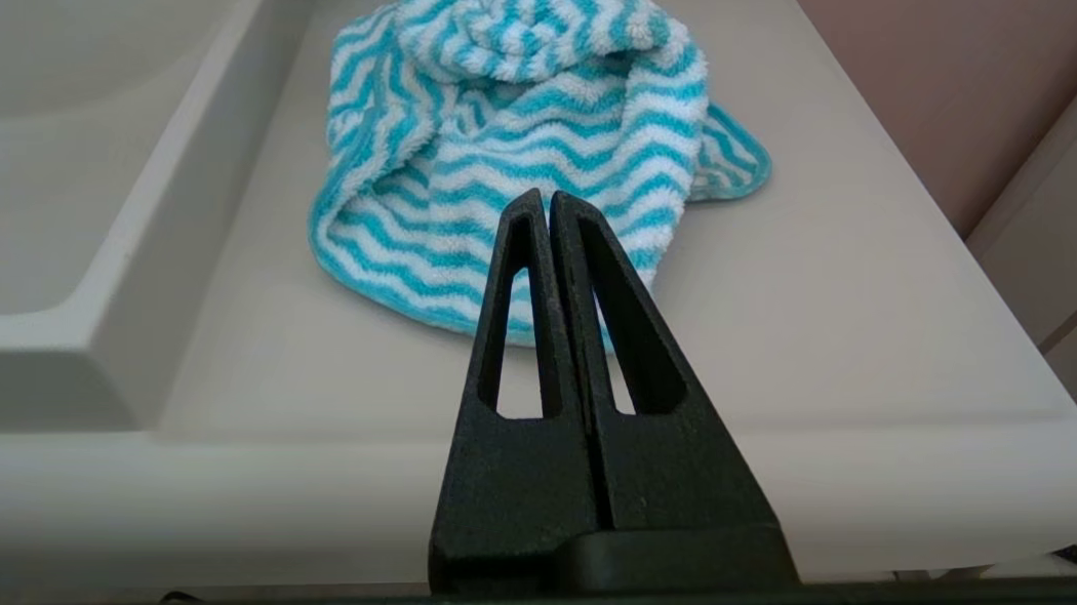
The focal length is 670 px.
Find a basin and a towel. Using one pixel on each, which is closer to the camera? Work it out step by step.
Basin: at (67, 73), depth ≈ 45.9 cm
Towel: at (518, 83), depth ≈ 33.8 cm
Comparison: 33.8 < 45.9
Answer: towel
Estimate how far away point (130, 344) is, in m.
0.247
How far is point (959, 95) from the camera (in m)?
0.602
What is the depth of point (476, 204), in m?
0.313
